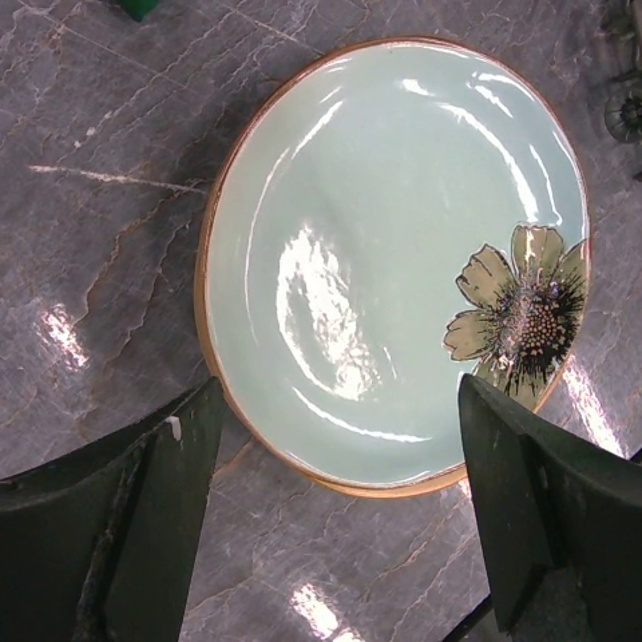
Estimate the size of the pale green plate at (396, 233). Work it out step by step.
True size ≈ 19.3 cm
Edge pixels: (293, 464), (494, 62)
Size in the image = √((494 - 293)² + (464 - 62)²) = 449 px
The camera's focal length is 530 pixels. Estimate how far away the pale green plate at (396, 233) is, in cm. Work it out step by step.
Distance = focal length × true size / size in the image = 530 × 19.3 / 449 = 22.8 cm
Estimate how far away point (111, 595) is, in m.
0.080
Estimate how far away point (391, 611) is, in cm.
30.0
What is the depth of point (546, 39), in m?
0.282
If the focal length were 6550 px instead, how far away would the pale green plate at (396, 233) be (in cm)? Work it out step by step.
Distance = focal length × true size / size in the image = 6550 × 19.3 / 449 = 281.5 cm
